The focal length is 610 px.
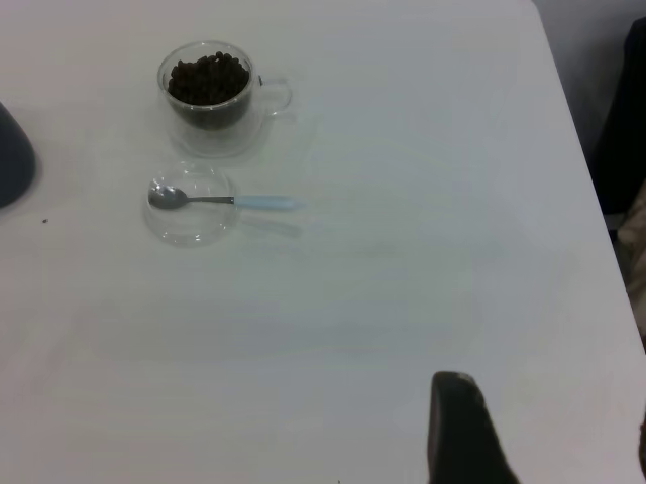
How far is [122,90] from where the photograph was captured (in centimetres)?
64.7

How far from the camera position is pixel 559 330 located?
1.657ft

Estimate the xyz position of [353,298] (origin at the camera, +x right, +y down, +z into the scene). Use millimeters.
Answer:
(31, 44, 519)

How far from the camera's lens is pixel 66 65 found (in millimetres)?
667

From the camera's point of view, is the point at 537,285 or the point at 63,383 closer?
the point at 63,383

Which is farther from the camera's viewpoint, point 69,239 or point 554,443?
point 69,239

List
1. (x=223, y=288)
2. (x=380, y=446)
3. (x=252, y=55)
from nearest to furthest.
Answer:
(x=380, y=446)
(x=223, y=288)
(x=252, y=55)

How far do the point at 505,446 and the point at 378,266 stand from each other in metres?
0.175

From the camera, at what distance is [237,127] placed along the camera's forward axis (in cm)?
59.3

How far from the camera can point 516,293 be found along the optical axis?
0.523m

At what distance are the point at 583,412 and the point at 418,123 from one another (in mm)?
313

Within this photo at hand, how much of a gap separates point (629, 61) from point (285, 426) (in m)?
0.583

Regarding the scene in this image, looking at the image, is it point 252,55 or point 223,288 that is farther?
point 252,55

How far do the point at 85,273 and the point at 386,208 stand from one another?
272 mm

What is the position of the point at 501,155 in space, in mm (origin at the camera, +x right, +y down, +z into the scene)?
(180, -90, 604)

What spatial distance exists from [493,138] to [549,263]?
5.81 inches

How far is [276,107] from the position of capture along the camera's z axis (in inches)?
25.06

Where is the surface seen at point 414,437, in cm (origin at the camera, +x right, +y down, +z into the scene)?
(7.2, 14.1, 45.7)

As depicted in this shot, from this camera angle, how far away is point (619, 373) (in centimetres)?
48.6

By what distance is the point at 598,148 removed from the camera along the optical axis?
33.47 inches

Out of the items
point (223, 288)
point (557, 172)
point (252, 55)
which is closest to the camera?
point (223, 288)

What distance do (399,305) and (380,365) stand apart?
2.25 inches

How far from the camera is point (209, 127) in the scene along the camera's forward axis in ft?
1.868
